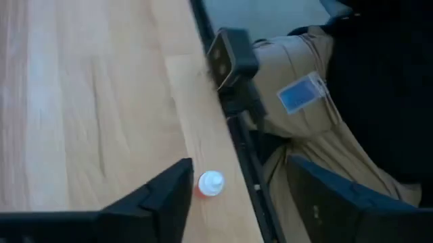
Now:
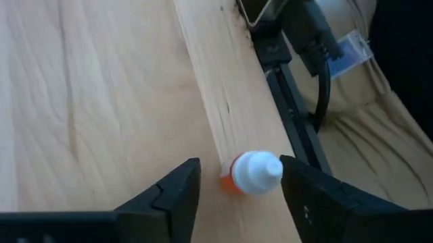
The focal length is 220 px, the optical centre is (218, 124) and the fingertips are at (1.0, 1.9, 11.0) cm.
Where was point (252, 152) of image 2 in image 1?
[209, 171]
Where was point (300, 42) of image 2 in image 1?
[245, 103]
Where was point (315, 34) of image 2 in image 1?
[252, 101]
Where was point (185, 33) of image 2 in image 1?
[174, 92]
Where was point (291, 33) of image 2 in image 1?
[240, 97]
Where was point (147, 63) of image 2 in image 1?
[149, 114]
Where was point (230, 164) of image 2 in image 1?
[198, 178]
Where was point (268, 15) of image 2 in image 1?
[226, 84]
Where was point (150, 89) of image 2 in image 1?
[150, 131]
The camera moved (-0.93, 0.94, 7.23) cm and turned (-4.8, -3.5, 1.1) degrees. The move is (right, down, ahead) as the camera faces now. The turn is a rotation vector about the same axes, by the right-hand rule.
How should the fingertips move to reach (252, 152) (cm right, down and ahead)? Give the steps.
Same point in image 1: (209, 171)
Lens distortion: small
Corrected for the turn = (209, 171) rotated by (4.8, 3.5, -1.1) degrees = (223, 152)
Shift in x = 223 - 252 = -29 px
Pixels from centre = 223 - 218 = 5 px
Depth = (focal length * move right - pixels from centre * move ahead) / shift = (220 * (-0.93) - 5 * 7.23) / (-29) = (-204.6 - 36.15) / (-29) = -240.75 / (-29) = 8.3 cm
Right of the camera = (x - centre x) * depth / focal length = (252 - 218) * 8.3 / 220 = 1.3 cm
Down from the camera = (y - centre y) * depth / focal length = (152 - 124) * 8.3 / 220 = 1.1 cm
Offset = (right, down, depth) - fingertips = (1.3, 1.1, 8.3) - (1.0, 1.9, 11.0) = (0.3, -0.8, -2.7) cm
Would closing now pinch that exact spot? maybe
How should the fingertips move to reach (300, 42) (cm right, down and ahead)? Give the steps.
Same point in image 1: (245, 103)
Lens distortion: small
Corrected for the turn = (245, 103) rotated by (4.8, 3.5, -1.1) degrees = (259, 83)
Shift in x = 259 - 300 = -41 px
Pixels from centre = 259 - 218 = 41 px
Depth = (focal length * move right - pixels from centre * move ahead) / shift = (220 * (-0.93) - 41 * 7.23) / (-41) = (-204.6 - 296.43) / (-41) = -501.03 / (-41) = 12.2 cm
Right of the camera = (x - centre x) * depth / focal length = (300 - 218) * 12.2 / 220 = 4.5 cm
Down from the camera = (y - centre y) * depth / focal length = (42 - 124) * 12.2 / 220 = -4.5 cm
Offset = (right, down, depth) - fingertips = (4.5, -4.5, 12.2) - (1.0, 1.9, 11.0) = (3.5, -6.4, 1.2) cm
Would closing now pinch that exact spot? no
